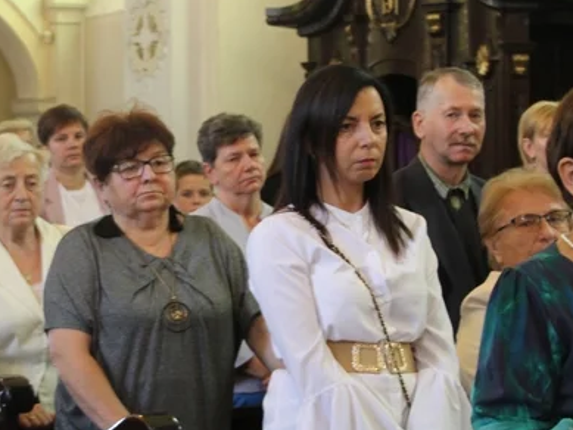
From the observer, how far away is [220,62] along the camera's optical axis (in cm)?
1104

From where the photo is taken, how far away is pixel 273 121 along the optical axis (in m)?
11.4

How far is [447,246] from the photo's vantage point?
446 cm

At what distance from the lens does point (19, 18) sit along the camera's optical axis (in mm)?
15148

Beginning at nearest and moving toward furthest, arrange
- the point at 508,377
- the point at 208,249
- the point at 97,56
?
the point at 508,377
the point at 208,249
the point at 97,56

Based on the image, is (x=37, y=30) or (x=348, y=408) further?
(x=37, y=30)

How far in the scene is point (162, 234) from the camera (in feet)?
12.5

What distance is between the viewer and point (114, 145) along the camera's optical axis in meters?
3.73

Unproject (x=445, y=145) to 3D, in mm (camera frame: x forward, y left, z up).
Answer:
(4570, -488, 215)

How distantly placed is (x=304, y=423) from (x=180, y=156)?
27.9ft

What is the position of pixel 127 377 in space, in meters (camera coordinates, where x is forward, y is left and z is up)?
(3.65, 0.39, -0.40)

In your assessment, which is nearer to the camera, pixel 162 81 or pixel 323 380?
pixel 323 380

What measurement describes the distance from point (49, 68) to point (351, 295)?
1238 centimetres

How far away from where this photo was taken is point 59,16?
1521cm

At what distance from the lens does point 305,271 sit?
326 cm

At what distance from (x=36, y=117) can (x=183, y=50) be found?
438 centimetres

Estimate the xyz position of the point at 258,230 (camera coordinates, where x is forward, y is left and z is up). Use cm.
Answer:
(334, 6, -3)

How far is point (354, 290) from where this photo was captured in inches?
128

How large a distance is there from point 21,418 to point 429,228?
133 cm

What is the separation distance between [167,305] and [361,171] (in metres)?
0.67

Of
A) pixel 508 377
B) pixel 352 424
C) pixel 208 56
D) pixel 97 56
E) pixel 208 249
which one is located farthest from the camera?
pixel 97 56

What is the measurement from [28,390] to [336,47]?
6014 mm

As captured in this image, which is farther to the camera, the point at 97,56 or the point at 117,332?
the point at 97,56
